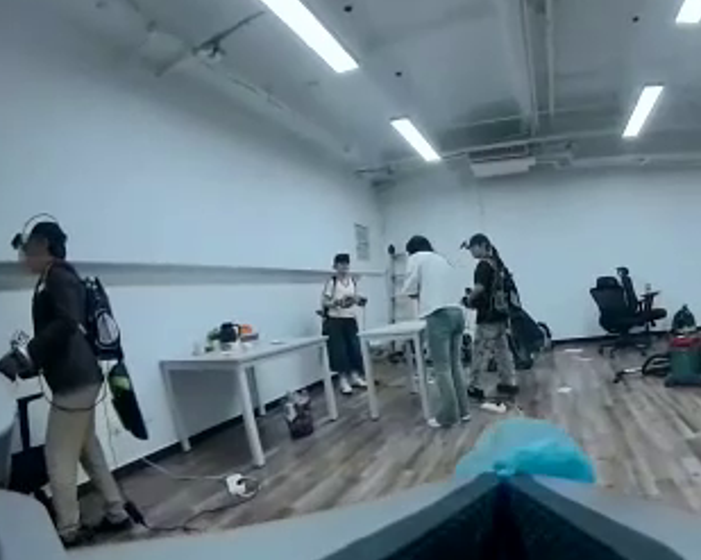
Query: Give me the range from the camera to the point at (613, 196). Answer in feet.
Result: 14
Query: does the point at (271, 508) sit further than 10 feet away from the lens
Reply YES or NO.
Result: NO
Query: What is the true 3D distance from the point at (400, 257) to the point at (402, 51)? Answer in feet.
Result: 11
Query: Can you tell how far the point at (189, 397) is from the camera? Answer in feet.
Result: 10
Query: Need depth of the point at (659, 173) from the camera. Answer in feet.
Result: 12
